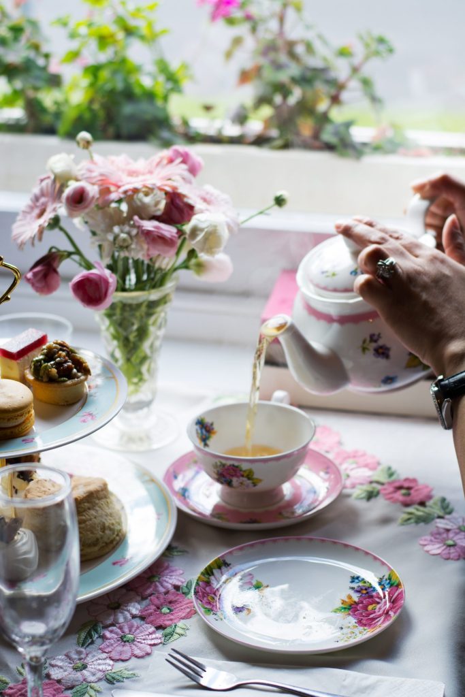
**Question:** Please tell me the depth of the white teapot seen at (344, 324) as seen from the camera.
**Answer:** 104.7 cm.

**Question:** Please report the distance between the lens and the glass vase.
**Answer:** 119.5 cm.

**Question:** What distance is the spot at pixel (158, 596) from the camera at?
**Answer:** 97.3 cm.

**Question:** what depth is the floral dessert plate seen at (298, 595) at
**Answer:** 96.9 cm.

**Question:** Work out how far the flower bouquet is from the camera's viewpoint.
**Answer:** 114.0 cm.

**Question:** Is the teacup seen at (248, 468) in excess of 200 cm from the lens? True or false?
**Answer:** False.

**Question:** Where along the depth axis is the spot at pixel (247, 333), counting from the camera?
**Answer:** 147.6 cm.

